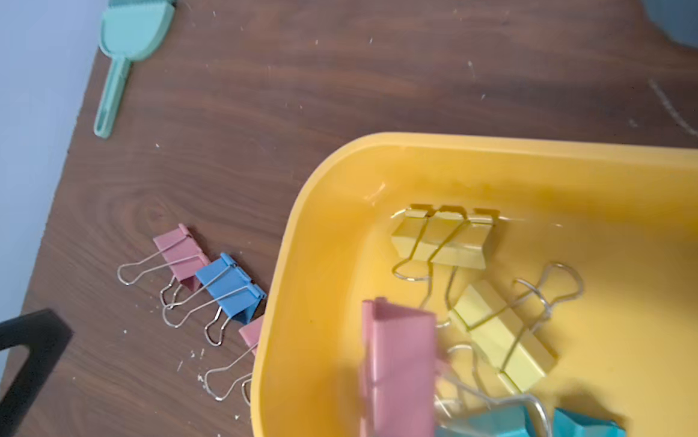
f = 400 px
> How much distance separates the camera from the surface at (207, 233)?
340 mm
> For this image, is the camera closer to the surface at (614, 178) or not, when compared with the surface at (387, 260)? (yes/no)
yes
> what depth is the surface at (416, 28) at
283 mm
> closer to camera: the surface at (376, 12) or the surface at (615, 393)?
the surface at (615, 393)
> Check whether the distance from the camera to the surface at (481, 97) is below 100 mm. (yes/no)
no
